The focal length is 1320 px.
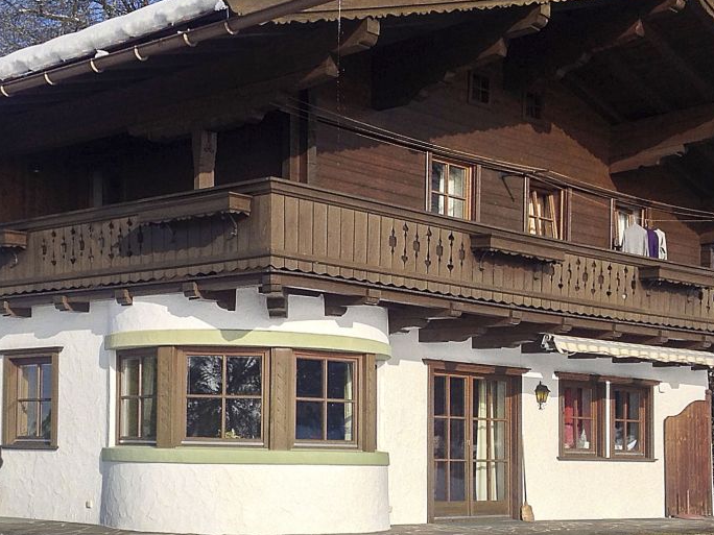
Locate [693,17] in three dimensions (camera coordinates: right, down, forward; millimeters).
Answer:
(4196, -3116, 16803)

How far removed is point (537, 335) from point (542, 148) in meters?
2.96

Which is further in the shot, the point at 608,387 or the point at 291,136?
the point at 608,387

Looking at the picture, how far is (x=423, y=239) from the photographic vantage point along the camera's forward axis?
14478 millimetres

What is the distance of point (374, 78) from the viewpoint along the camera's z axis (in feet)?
51.3

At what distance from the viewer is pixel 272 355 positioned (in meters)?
14.1

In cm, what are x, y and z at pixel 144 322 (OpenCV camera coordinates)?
(-232, 60, 1436)

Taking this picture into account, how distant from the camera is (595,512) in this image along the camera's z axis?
1814cm

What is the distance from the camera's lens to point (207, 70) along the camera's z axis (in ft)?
46.4

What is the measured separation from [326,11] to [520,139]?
6122 millimetres

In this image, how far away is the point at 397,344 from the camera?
51.6 feet

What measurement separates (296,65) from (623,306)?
6.25 metres

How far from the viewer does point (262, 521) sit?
1371 cm

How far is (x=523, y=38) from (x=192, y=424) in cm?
671

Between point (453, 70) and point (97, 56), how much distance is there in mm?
3936

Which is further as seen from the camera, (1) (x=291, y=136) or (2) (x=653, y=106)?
(2) (x=653, y=106)

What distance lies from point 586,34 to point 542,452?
5388mm

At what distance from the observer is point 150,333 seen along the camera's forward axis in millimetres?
14295

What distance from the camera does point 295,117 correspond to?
14.8 metres

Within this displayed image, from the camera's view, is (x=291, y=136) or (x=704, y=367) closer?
(x=291, y=136)

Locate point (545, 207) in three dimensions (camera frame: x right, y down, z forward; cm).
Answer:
(261, -83, 1848)
